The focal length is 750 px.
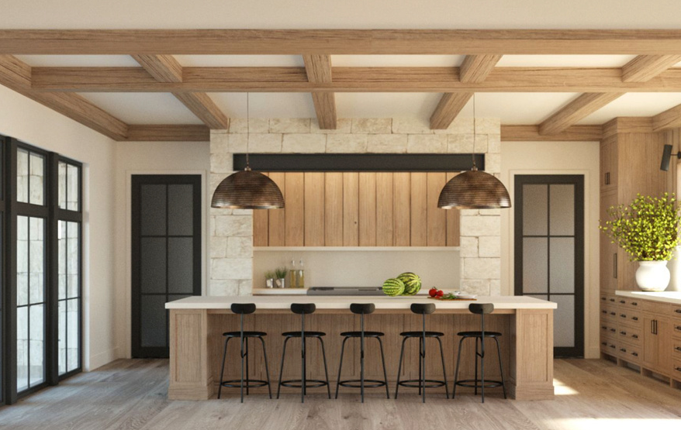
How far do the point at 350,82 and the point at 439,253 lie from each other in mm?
3945

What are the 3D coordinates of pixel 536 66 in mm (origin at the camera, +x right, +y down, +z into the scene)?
(1680, -1277, 6459)

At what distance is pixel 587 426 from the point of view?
5.82 metres

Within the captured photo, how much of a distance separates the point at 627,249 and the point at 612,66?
2895 mm

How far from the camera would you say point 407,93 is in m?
7.51

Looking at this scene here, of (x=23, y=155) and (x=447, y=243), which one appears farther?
(x=447, y=243)

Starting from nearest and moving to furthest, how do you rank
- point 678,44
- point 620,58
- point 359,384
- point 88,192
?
point 678,44
point 620,58
point 359,384
point 88,192

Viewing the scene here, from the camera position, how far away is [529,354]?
274 inches

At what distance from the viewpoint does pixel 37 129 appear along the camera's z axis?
7275 mm

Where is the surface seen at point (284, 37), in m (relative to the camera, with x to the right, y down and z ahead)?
(-0.35, -1.10, 4.69)

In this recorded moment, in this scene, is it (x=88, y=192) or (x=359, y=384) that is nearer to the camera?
(x=359, y=384)

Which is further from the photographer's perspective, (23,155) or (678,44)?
(23,155)

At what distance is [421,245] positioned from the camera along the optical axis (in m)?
9.71

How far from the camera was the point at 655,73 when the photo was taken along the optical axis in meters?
6.22

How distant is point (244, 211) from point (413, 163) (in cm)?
207

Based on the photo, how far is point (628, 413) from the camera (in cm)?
633

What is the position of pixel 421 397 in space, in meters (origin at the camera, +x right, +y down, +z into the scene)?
(0.76, 1.71, 7.04)

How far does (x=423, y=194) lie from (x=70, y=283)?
4404 mm

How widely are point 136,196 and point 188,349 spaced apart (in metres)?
3.35

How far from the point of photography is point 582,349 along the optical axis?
9742mm

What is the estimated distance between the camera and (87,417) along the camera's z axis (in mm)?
6233

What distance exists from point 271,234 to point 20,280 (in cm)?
344

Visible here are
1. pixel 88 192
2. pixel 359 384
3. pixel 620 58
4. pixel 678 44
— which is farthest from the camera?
pixel 88 192
